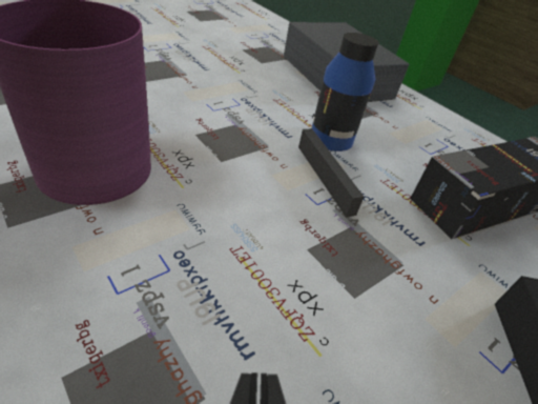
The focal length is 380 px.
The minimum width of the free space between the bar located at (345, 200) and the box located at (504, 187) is 6cm.
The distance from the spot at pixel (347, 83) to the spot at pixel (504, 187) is 15cm.
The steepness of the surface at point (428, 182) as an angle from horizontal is 90 deg.
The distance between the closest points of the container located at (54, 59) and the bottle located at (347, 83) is 15cm.
